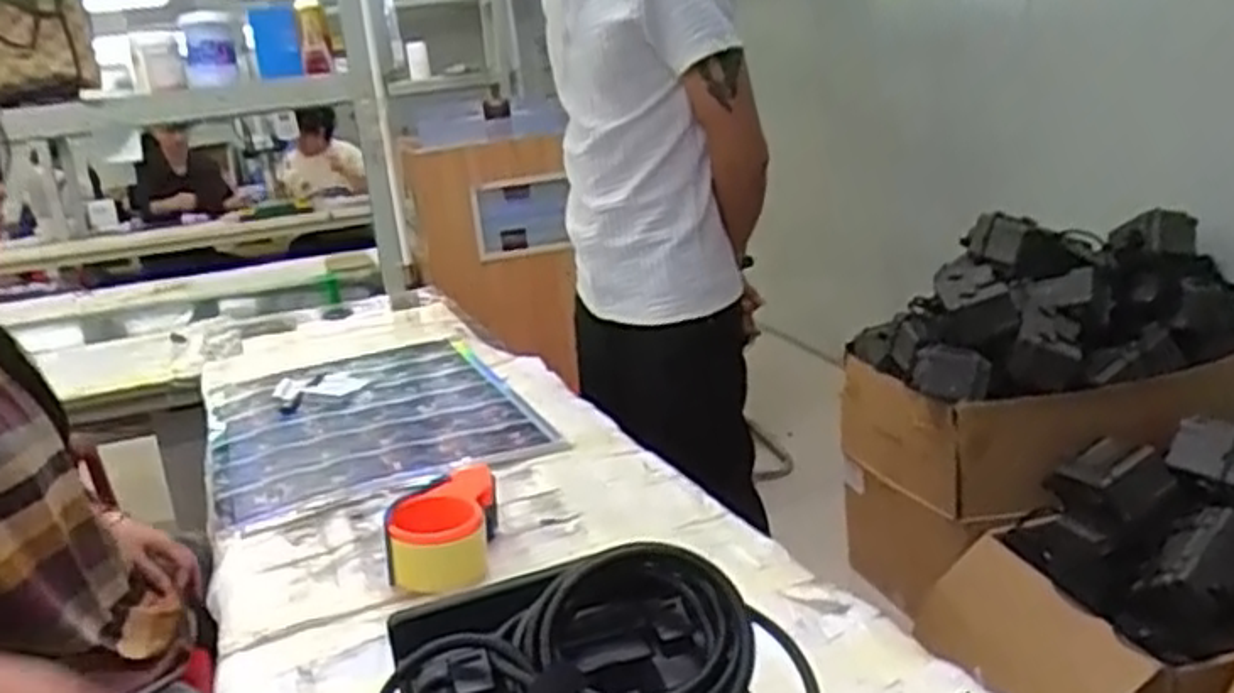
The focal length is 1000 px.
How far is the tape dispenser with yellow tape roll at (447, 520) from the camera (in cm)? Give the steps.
Edge pixels: (458, 464), (457, 590)
Actual size ~ 11.1 cm
Size in pixels = sqrt((458 - 457)**2 + (590 - 464)**2) = 126 px
Distance from the camera = focal length * actual size / size in pixels = 1000 * 11.1 / 126 = 88.1 cm
